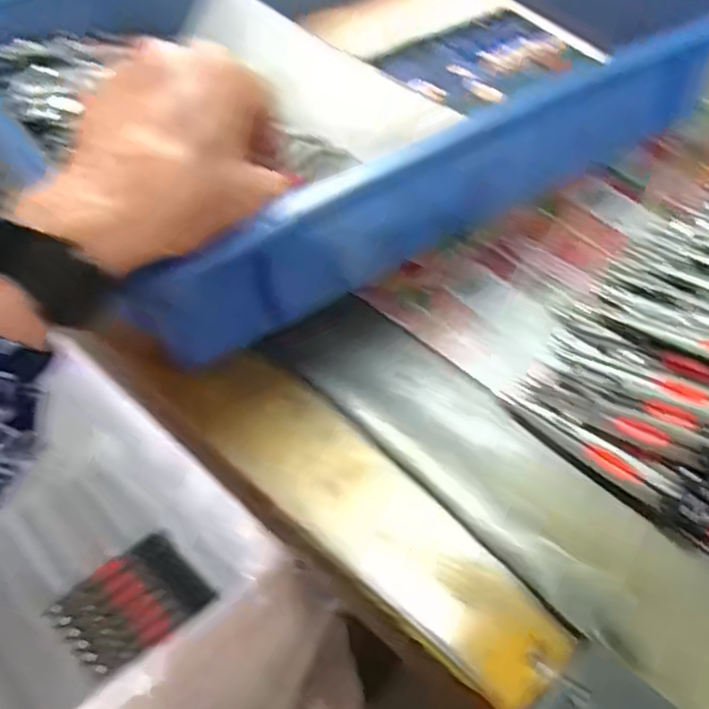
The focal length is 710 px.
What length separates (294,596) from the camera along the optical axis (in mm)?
459

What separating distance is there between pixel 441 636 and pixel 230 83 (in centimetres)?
23.3

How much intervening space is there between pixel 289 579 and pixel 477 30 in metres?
0.437

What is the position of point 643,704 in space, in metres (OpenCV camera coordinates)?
(0.113, 0.137, 0.252)

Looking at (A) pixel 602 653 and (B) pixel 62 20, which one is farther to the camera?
(B) pixel 62 20

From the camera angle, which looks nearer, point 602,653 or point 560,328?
point 602,653

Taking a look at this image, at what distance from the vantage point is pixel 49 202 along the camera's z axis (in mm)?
271

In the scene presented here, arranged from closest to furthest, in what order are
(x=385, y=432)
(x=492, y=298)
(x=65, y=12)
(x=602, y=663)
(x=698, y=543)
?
(x=602, y=663) → (x=698, y=543) → (x=385, y=432) → (x=492, y=298) → (x=65, y=12)

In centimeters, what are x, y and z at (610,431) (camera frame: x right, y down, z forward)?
(12.1, 3.6, 32.2)

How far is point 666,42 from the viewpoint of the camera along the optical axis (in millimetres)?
428

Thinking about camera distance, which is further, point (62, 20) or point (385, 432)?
point (62, 20)

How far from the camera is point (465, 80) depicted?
0.537 metres

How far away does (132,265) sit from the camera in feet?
0.957

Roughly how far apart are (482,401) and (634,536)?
0.324ft

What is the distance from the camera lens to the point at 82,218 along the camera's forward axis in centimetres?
27.0

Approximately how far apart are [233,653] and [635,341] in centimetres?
29.5

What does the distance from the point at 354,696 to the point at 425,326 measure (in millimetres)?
584

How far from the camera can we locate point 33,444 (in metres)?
0.308

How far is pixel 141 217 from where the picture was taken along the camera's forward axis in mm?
283

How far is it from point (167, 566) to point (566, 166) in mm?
477

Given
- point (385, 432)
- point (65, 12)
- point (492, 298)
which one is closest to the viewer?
point (385, 432)

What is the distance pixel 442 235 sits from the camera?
420mm

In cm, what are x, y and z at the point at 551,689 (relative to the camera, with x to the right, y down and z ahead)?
(7.6, 13.0, 25.5)
